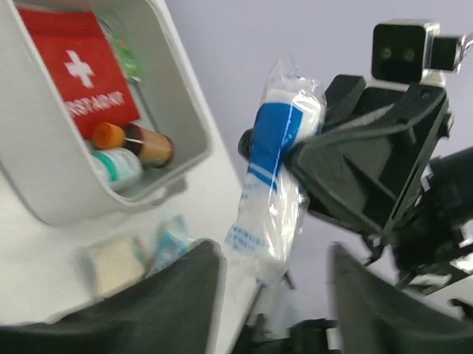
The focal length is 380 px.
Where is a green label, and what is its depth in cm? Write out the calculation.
Pixel: (119, 42)
Edge pixels: (117, 35), (135, 80)
Apparent span = √((135 - 117)² + (80 - 35)²) = 48 px
Actual span ≈ 6.0 cm
Distance = focal length × actual span / apparent span = 380 × 6.0 / 48 = 47.5 cm
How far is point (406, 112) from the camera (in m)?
0.215
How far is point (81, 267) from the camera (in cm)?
36.2
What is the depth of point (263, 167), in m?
0.166
